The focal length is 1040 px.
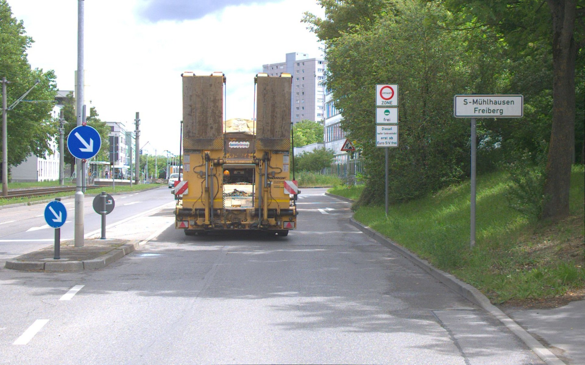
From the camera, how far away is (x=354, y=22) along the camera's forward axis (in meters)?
35.4

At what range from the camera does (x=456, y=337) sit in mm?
9534

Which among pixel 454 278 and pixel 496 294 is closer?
pixel 496 294

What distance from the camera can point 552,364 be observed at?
26.9 ft

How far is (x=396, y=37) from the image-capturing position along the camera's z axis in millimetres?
32540

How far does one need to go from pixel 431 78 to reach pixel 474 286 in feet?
61.2

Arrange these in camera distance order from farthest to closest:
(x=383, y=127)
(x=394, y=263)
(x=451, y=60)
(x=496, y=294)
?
(x=451, y=60) → (x=383, y=127) → (x=394, y=263) → (x=496, y=294)

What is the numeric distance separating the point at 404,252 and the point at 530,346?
9.98 m

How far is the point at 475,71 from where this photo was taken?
34240 mm

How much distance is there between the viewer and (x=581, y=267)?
12493 millimetres

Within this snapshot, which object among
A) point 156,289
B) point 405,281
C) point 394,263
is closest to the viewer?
point 156,289

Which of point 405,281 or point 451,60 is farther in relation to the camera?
point 451,60

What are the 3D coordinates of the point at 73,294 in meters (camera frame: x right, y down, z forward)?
(-2.57, 1.36, 12.35)

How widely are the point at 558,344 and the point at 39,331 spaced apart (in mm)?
4695

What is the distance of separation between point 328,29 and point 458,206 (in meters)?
11.7

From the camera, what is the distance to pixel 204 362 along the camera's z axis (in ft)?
26.4

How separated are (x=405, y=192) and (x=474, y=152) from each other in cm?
271

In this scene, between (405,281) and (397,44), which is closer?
(405,281)

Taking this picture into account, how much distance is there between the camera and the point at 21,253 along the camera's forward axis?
59.0 feet

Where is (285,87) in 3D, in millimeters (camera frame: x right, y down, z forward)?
(-93, -1842, 21135)

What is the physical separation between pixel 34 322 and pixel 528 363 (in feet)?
15.6

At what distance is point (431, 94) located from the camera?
31054mm

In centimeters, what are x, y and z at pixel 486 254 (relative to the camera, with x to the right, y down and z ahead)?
(276, 106, 1476)
